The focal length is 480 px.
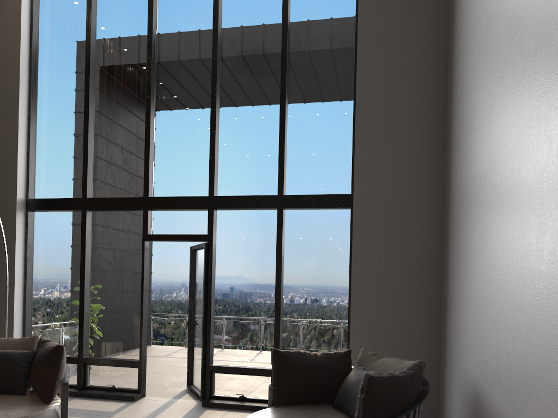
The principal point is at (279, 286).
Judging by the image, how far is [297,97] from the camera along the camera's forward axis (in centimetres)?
567

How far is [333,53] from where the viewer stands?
18.3 ft

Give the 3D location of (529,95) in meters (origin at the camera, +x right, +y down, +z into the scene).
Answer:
(1.17, -0.89, 2.22)

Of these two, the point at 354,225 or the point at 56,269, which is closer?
the point at 354,225

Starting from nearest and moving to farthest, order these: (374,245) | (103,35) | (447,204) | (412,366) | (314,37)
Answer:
(412,366), (447,204), (374,245), (314,37), (103,35)

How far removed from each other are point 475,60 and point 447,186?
1531mm

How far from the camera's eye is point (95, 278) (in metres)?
6.19

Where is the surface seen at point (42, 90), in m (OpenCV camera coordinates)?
(-3.15, -2.62, 6.36)

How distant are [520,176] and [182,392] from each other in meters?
5.08

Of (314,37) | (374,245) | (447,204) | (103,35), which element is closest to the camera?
(447,204)

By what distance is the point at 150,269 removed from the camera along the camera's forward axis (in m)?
11.0

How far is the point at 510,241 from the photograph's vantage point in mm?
2491

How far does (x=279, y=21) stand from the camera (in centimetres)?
571

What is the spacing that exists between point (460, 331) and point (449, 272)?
33.5 inches

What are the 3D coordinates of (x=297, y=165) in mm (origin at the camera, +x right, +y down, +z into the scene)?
(217, -1443, 5663)

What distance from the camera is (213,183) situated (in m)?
5.76

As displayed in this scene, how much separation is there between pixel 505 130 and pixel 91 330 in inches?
210

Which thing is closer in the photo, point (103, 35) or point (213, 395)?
point (213, 395)

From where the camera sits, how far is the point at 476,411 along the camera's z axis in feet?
10.5

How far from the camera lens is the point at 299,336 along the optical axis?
565 cm

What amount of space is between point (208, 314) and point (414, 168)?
289cm

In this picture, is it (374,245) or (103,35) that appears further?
(103,35)

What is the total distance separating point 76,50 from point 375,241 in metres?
4.66
